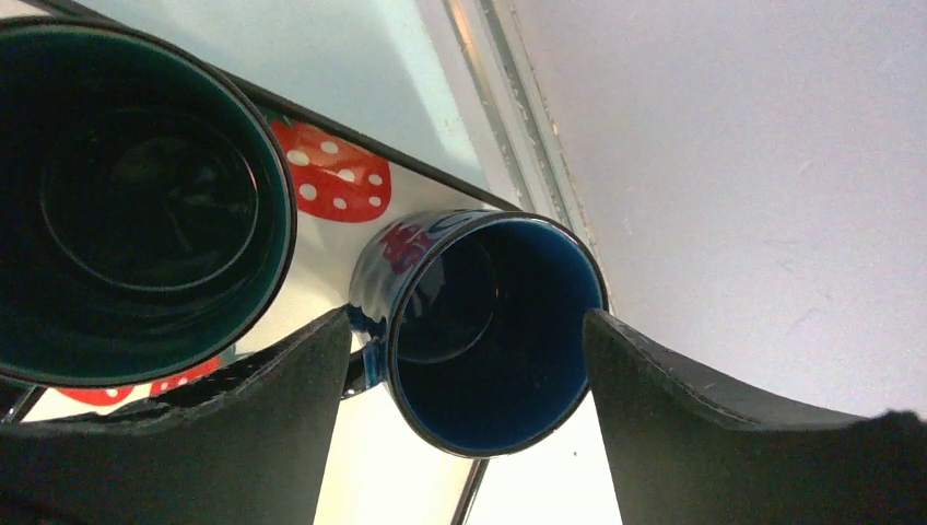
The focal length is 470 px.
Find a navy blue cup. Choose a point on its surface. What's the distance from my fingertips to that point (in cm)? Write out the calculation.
Where the fingertips would meet: pixel (465, 318), depth ~ 14.9 cm
Navy blue cup: pixel (478, 284), depth ~ 25.1 cm
Ahead = object depth - fingertip depth = 25.1 - 14.9 = 10.2 cm
Right of the fingertips ~ 0.6 cm
Down from the fingertips ~ -0.6 cm
Total distance = sqrt(ahead**2 + right**2 + down**2) = sqrt(10.2**2 + 0.6**2 + (-0.6)**2) = 10.2 cm
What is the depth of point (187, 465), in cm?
6.4
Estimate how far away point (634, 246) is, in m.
0.31
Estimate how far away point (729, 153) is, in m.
0.21
